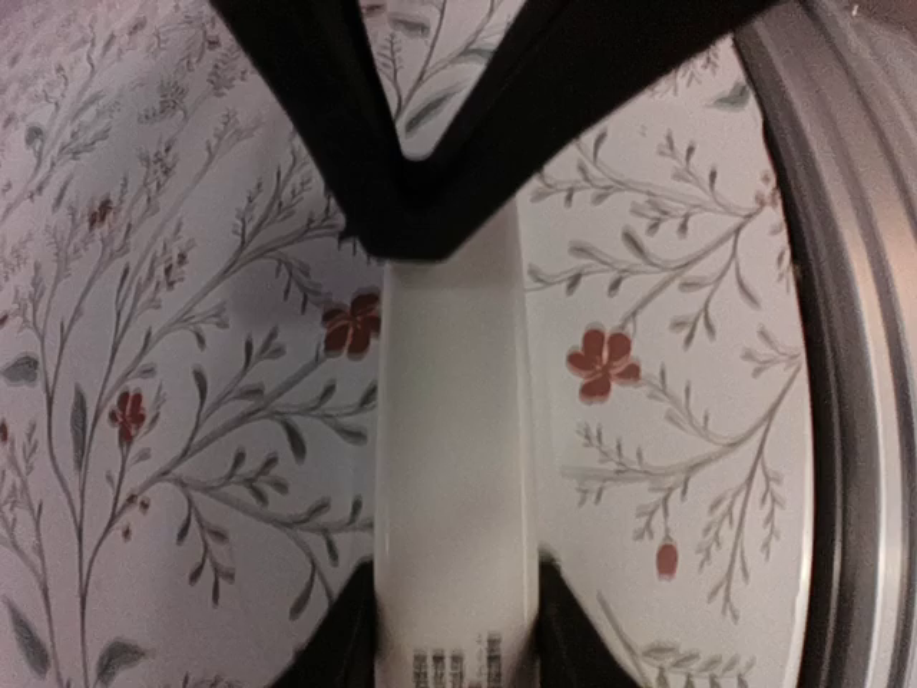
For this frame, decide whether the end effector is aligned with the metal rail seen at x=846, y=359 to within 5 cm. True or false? False.
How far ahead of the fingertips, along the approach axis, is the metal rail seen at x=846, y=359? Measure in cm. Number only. 3
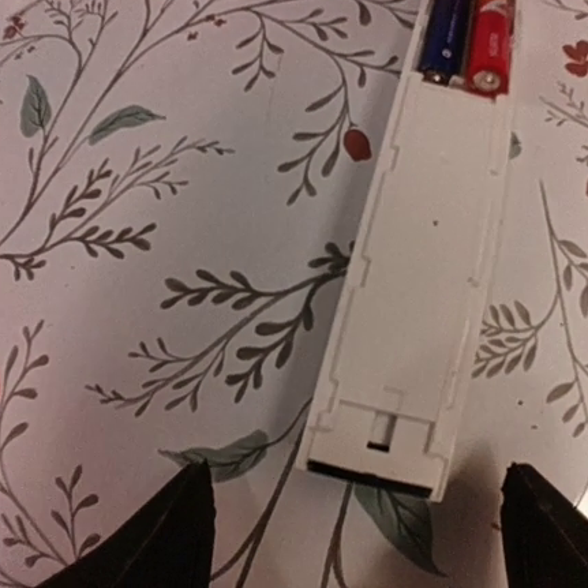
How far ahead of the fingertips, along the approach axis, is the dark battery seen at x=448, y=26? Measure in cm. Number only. 6
